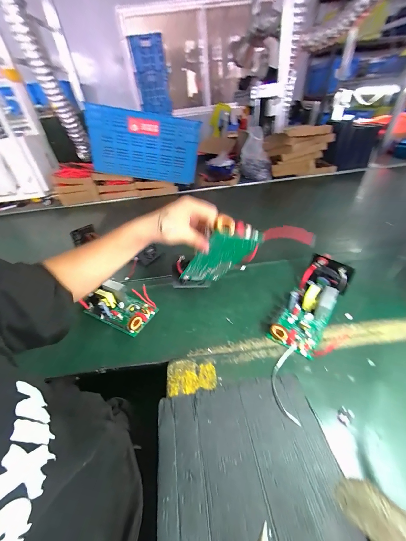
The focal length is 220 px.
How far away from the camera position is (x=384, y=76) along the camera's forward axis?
4.168ft

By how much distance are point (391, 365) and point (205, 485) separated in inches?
14.89

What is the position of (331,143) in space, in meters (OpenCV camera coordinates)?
(0.667, -0.658, 1.139)

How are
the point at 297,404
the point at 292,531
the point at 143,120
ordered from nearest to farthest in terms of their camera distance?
the point at 292,531 → the point at 297,404 → the point at 143,120

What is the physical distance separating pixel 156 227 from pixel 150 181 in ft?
3.365

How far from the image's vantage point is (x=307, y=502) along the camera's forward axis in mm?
290

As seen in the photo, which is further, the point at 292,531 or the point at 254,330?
the point at 254,330

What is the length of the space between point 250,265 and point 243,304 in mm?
169

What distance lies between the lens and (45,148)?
4.442ft

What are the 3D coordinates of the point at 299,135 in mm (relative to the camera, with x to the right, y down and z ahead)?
(479, -668, 1087)

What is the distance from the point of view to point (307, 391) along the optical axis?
1.261 ft

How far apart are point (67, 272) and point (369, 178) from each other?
1596 millimetres

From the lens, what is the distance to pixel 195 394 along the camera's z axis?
40.0 cm

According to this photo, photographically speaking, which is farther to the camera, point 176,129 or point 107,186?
point 107,186

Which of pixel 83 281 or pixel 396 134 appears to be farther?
pixel 396 134

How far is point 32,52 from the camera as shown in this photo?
1.257 metres

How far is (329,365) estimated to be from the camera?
415 millimetres

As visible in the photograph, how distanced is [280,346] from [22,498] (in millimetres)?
421

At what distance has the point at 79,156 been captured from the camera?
1699mm

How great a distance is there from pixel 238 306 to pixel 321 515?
1.186 ft

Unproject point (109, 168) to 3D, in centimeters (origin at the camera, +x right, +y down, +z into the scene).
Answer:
(-52.3, -57.0, 122.9)

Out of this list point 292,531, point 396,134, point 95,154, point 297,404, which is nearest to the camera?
point 292,531

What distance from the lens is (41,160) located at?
1.275 metres
